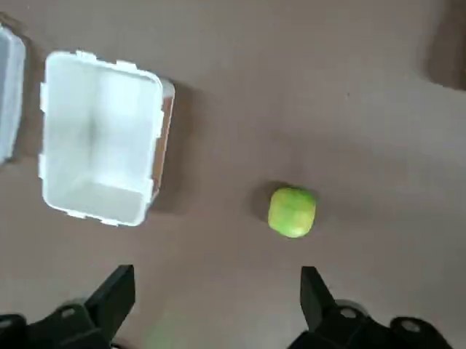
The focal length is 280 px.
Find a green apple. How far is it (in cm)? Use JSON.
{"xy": [291, 211], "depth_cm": 44.0}
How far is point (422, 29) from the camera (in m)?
0.42
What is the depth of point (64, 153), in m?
0.43
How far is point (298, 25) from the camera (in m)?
0.42
